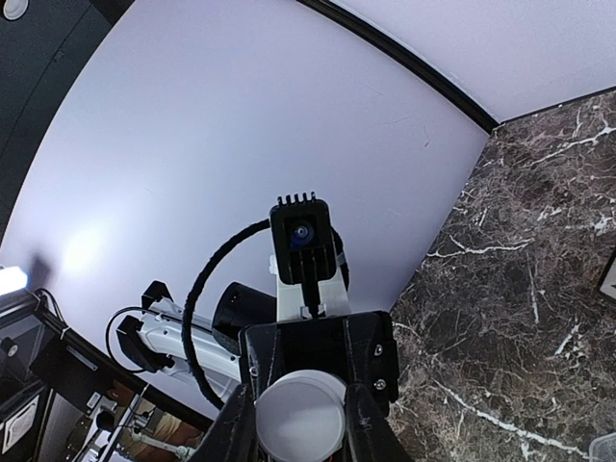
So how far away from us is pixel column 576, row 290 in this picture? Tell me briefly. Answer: Looks like 274 millimeters.
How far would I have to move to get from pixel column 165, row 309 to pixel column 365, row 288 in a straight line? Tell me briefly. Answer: About 463 millimeters.
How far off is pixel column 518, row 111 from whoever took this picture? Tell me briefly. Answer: Somewhere near 585 millimeters.
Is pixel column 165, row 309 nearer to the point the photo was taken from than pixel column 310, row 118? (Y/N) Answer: Y.
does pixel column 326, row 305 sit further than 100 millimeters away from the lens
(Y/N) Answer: Y.
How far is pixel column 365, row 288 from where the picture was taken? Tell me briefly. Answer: 721 millimeters from the camera.
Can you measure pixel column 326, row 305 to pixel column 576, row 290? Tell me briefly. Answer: They're about 295 millimeters apart.
